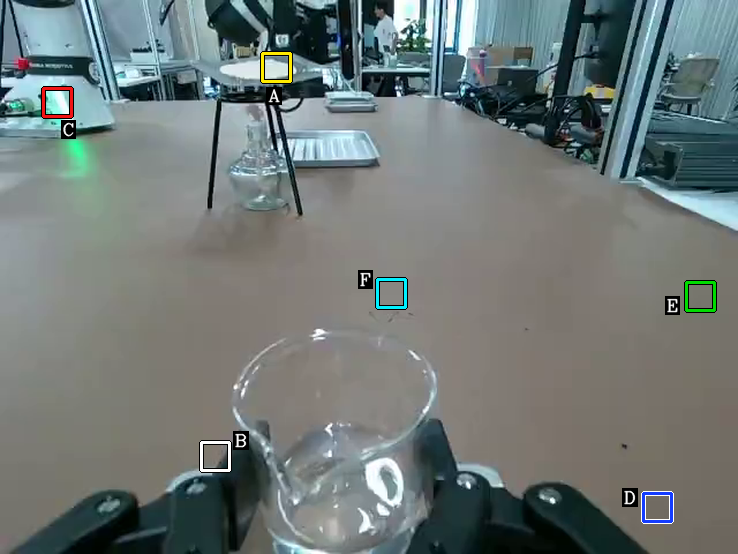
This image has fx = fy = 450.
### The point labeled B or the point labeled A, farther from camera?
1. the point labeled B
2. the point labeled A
2

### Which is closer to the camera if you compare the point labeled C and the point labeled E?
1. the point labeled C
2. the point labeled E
2

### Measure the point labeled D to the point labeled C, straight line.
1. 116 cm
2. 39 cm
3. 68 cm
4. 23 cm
1

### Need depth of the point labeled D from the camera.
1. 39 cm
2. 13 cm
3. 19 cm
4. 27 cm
3

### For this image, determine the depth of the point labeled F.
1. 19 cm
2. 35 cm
2

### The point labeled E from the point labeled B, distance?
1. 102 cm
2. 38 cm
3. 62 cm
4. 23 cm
2

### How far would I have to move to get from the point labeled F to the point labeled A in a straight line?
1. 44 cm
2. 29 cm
2

